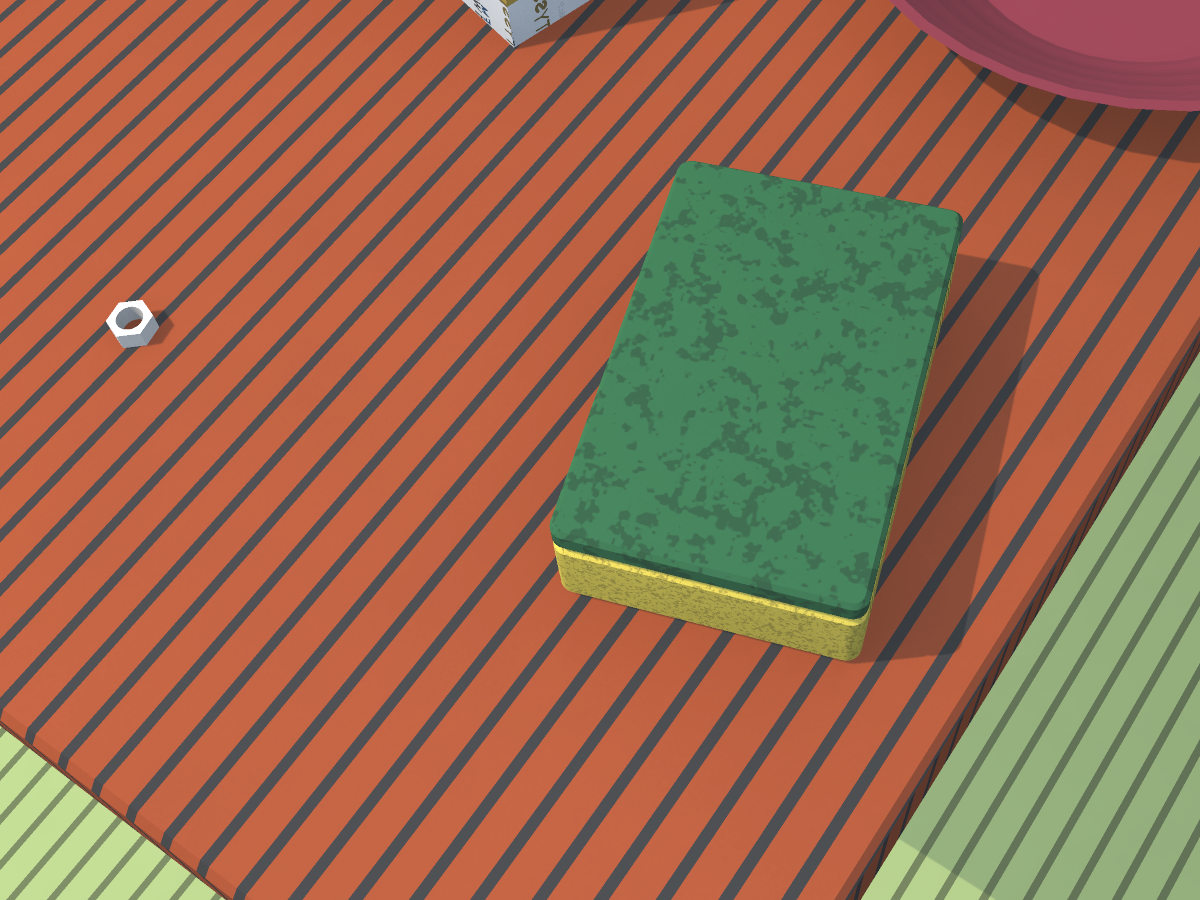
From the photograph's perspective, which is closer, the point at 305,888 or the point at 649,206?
the point at 305,888

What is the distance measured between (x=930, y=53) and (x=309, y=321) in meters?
0.169

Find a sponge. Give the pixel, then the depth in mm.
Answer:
(759, 408), 320 mm

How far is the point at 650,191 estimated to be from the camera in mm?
385

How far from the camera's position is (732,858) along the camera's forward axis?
302 millimetres

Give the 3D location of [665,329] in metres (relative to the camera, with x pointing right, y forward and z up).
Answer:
(0.014, 0.331, 0.025)

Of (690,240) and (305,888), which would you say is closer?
(305,888)

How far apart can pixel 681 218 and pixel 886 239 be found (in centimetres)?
4.4

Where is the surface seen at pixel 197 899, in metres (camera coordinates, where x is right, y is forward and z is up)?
(-0.286, 1.132, -0.319)

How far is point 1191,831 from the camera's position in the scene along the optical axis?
1105 mm

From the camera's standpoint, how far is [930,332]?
0.326 metres

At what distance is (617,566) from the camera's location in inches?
12.34

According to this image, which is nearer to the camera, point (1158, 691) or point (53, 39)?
point (53, 39)

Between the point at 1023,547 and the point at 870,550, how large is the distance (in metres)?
0.046

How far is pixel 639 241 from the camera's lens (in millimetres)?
378

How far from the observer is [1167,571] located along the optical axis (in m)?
1.204

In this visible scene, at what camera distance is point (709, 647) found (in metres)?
0.324

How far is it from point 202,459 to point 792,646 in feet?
0.451
